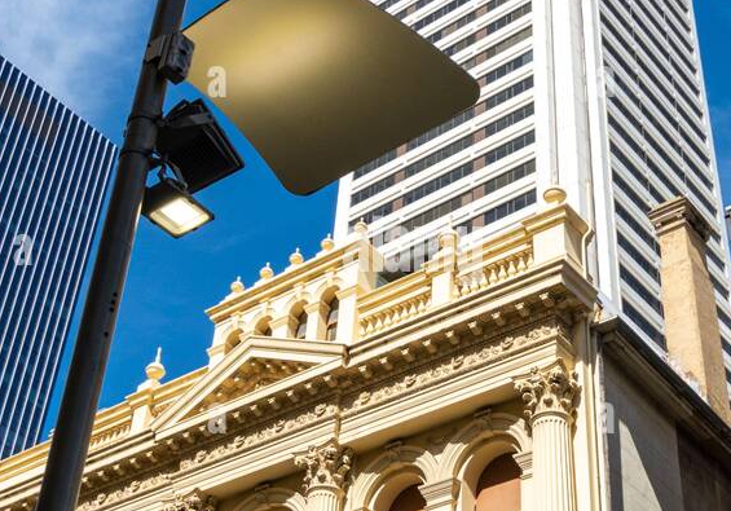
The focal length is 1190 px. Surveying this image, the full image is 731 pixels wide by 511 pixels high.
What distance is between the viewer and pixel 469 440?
21.5 metres

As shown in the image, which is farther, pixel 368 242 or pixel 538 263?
pixel 368 242

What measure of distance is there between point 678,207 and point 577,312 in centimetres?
674

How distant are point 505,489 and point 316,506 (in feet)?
12.1

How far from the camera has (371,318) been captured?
24.7 metres

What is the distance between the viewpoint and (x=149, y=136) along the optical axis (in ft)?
19.1

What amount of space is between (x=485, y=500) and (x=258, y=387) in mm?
6100

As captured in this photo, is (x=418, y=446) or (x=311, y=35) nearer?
(x=311, y=35)

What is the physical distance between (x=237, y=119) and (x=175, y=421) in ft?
66.6

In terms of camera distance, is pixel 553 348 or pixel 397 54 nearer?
pixel 397 54

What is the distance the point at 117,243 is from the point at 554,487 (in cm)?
1501

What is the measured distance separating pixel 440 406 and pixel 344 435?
2.29 m

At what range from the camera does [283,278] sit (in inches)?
1092

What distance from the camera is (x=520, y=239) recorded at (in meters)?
23.3

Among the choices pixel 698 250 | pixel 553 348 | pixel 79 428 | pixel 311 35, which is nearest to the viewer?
pixel 79 428

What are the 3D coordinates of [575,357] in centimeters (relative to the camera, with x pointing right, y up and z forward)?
(378, -184, 2122)

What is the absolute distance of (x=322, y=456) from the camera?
22.7 metres

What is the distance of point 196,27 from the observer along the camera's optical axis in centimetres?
607

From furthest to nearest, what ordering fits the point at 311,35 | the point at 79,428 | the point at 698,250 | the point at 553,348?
1. the point at 698,250
2. the point at 553,348
3. the point at 311,35
4. the point at 79,428

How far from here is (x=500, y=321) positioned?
21.7 metres

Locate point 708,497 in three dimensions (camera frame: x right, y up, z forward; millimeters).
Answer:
(6874, -4849, 23386)

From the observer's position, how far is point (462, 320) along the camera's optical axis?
21913 millimetres

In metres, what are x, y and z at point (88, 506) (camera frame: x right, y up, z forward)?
(-6.21, -5.64, 26.71)
